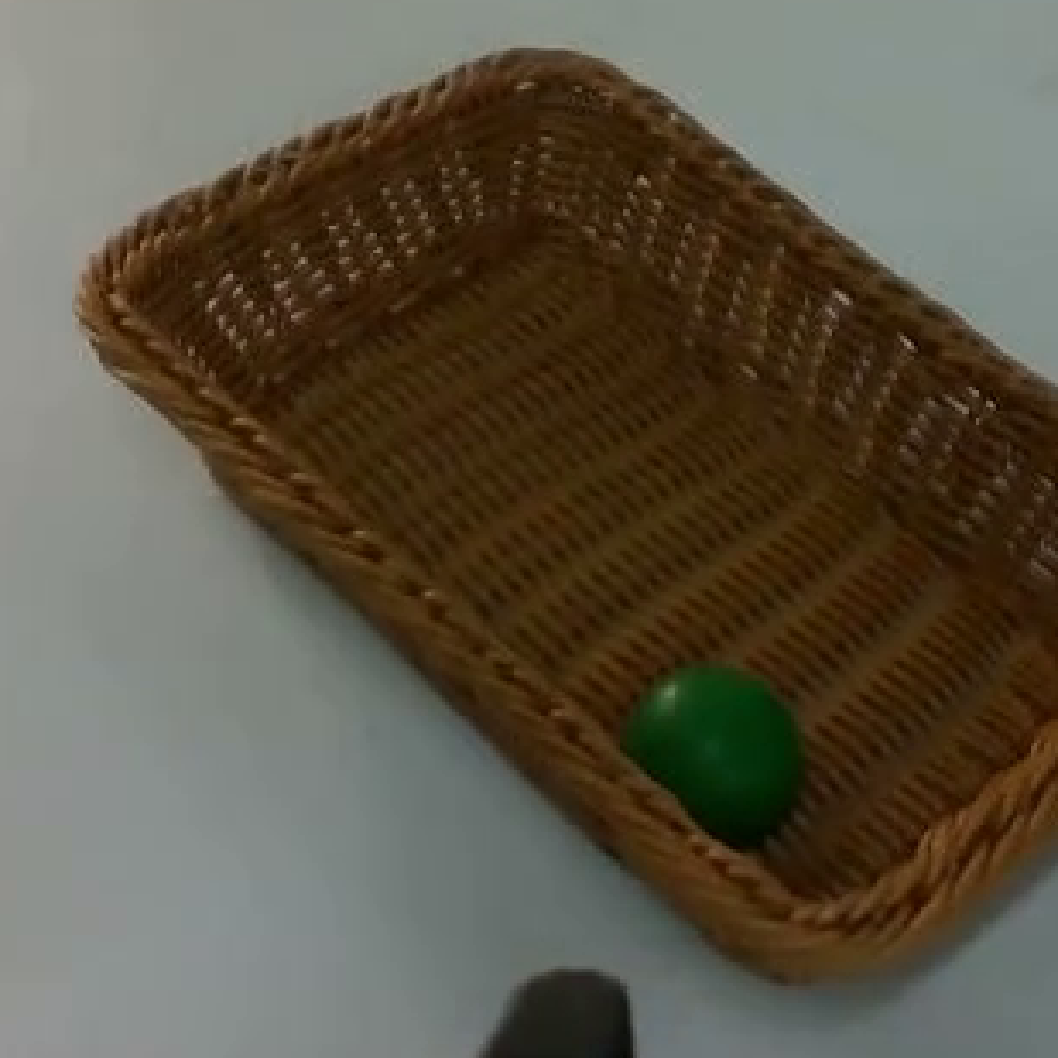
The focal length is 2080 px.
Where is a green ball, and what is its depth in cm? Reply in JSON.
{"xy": [710, 734], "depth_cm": 49.1}
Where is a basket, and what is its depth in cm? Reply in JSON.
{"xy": [604, 426], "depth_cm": 61.7}
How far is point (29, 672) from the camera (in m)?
0.549
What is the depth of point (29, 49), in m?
0.722
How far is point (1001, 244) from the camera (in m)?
0.706
